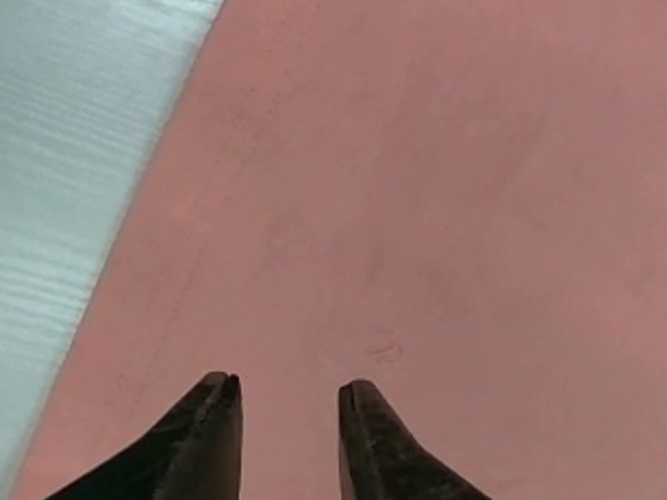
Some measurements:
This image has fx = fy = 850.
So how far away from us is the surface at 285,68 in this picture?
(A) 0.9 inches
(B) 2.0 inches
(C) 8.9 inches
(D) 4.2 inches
(C)

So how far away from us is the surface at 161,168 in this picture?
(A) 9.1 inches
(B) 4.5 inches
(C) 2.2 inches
(A)

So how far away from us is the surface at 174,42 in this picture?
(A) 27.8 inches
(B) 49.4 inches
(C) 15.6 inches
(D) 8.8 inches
(D)

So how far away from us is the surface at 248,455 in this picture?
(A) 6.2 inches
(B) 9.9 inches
(B)

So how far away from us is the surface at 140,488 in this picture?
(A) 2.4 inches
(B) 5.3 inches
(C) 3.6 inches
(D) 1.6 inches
(C)

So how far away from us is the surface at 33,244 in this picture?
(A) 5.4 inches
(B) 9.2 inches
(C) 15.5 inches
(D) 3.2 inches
(B)

